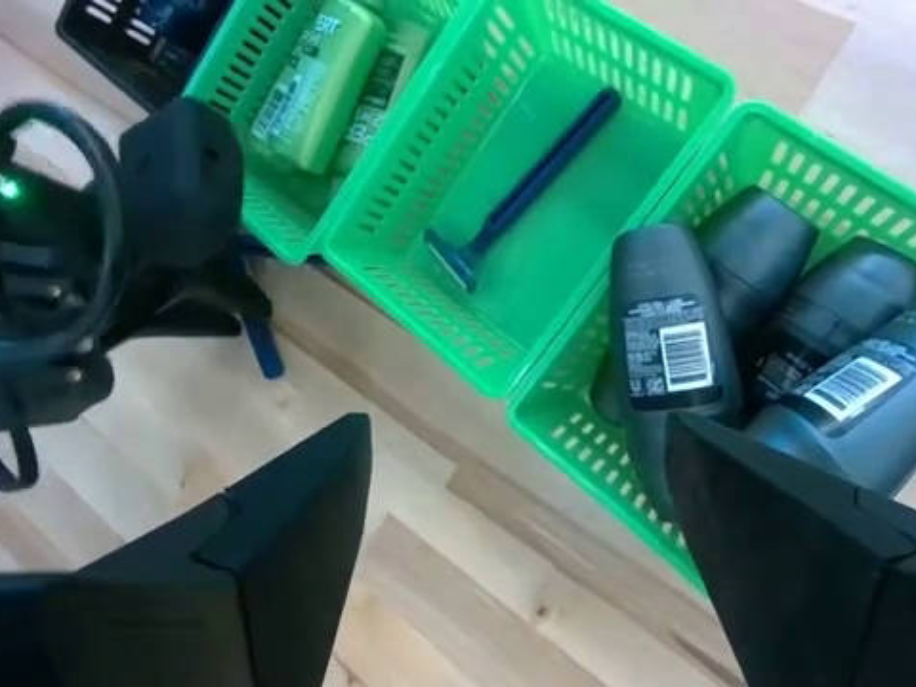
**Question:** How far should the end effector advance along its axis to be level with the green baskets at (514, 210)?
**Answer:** 21.0 centimetres forward.

